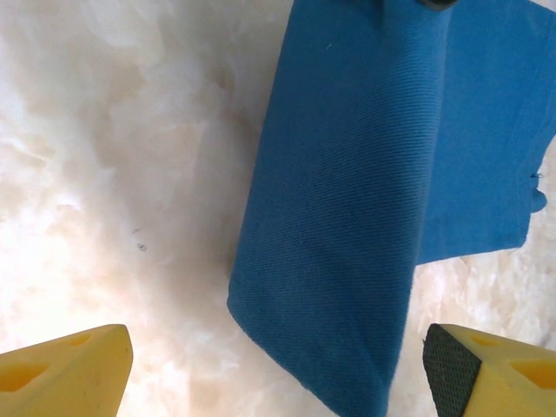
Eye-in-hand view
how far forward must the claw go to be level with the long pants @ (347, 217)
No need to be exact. about 2 in
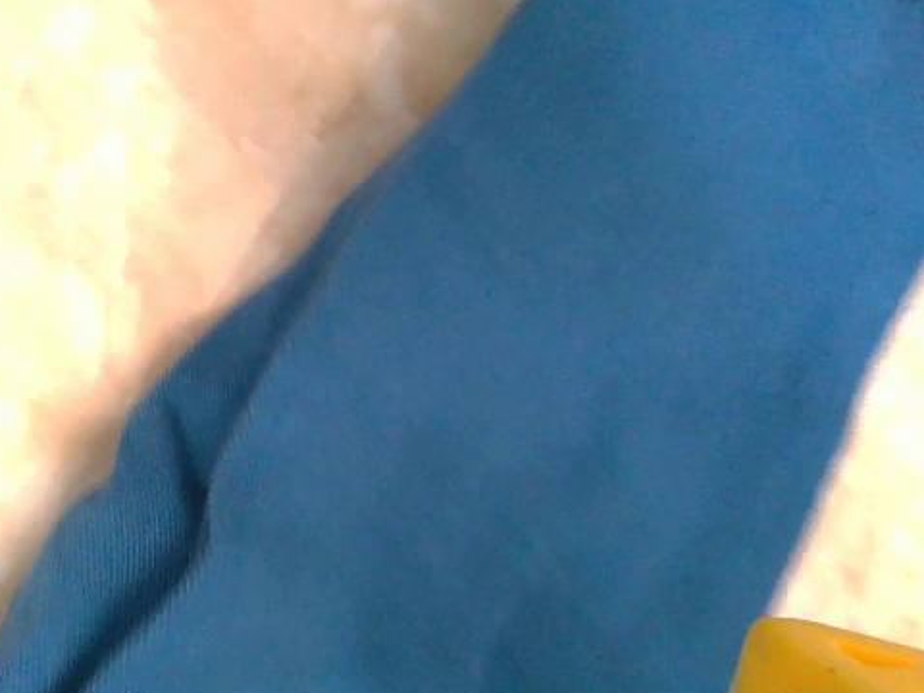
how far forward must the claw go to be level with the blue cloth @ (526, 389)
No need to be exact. about 6 in
